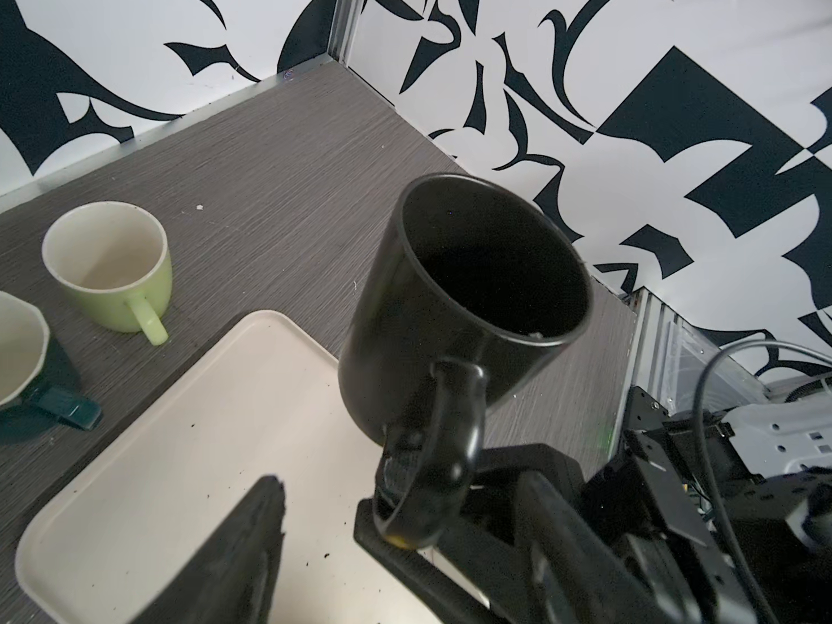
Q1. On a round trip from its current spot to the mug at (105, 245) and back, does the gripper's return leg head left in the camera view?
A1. No

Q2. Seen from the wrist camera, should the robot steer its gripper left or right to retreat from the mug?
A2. Right

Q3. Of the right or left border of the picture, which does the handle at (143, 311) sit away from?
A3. Right

